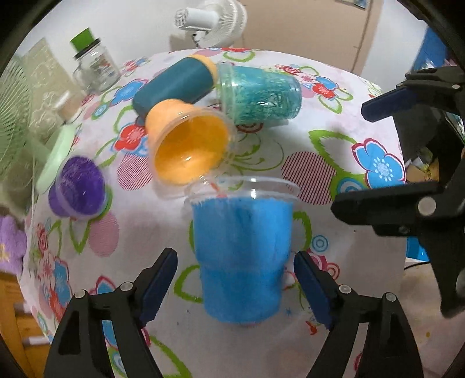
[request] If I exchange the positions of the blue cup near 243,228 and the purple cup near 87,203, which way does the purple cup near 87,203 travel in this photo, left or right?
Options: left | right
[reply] right
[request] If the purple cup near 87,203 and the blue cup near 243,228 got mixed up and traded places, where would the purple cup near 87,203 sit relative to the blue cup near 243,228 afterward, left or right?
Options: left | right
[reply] right
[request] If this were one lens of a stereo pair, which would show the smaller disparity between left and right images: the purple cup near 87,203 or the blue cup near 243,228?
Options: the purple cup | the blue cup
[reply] the purple cup
